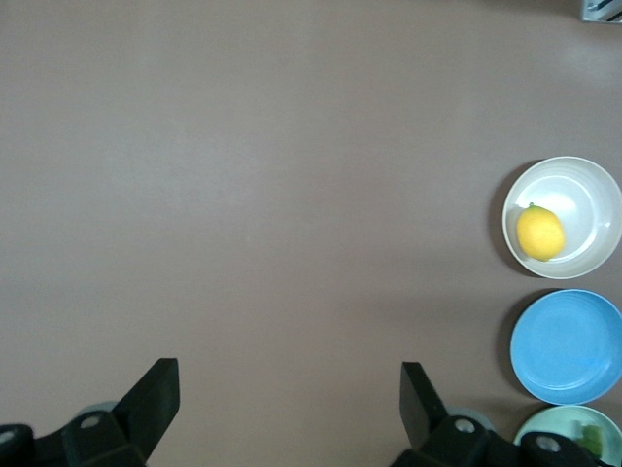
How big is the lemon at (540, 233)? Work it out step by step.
Physical span: about 8.1 cm
Opposite edges: (521, 214), (559, 252)
Apparent span = sqrt((559 - 521)^2 + (252 - 214)^2) = 54 px
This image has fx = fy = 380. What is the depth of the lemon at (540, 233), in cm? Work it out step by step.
Depth = focal length * physical span / apparent span = 380 * 8.1 / 54 = 57.0 cm
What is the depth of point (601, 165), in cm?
61.8
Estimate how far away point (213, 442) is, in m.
0.648
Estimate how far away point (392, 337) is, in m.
0.637
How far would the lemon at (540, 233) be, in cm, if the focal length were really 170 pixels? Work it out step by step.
Depth = focal length * physical span / apparent span = 170 * 8.1 / 54 = 25.5 cm
